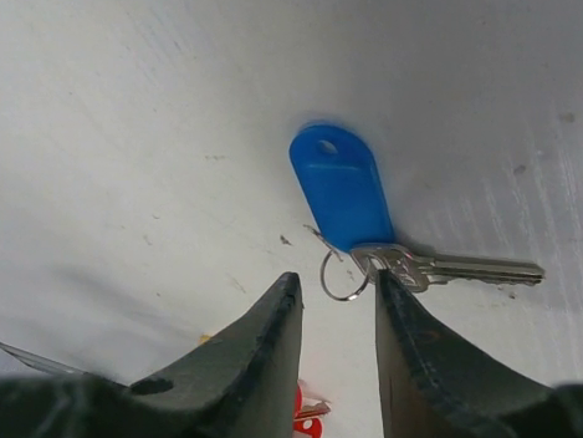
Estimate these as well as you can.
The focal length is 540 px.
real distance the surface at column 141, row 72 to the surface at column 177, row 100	0.4 inches
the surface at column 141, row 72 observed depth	5.6 inches
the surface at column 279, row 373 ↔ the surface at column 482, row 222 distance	2.4 inches
